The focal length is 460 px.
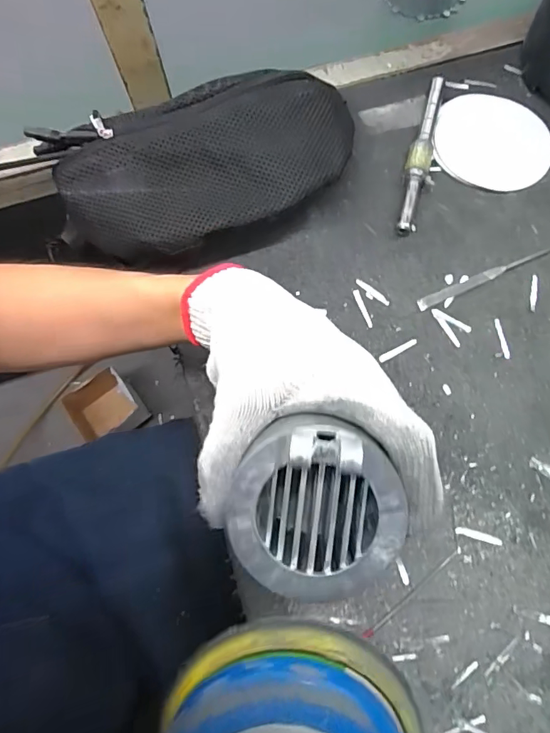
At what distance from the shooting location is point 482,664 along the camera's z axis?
32.8 centimetres

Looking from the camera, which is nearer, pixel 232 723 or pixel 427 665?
pixel 232 723

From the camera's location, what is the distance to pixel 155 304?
0.975 ft

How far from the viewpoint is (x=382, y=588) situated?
344 mm

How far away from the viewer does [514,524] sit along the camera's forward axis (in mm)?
352

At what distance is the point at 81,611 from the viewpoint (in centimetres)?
40.5

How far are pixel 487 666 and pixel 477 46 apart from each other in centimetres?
59.9

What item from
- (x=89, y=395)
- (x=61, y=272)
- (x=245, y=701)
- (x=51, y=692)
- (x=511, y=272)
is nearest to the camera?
(x=245, y=701)

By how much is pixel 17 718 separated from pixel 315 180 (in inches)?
18.13

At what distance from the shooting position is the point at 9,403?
117.4 cm

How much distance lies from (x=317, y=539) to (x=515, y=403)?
0.758 feet

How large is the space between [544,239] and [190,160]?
13.02 inches

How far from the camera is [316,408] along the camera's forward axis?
0.247 m

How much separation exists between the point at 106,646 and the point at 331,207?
1.373ft

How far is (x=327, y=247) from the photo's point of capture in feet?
1.376

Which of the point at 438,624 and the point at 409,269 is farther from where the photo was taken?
the point at 409,269

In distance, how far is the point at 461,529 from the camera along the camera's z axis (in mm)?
352

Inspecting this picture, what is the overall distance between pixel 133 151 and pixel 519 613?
0.461 meters

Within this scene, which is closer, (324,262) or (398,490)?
(398,490)

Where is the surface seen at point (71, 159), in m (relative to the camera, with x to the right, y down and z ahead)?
(-0.169, -0.173, 0.385)

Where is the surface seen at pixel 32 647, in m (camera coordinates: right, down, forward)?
(-0.181, 0.210, 0.379)

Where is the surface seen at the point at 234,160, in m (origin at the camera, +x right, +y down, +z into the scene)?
(-0.034, -0.177, 0.386)

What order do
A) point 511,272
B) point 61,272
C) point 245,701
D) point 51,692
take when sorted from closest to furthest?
point 245,701, point 61,272, point 51,692, point 511,272
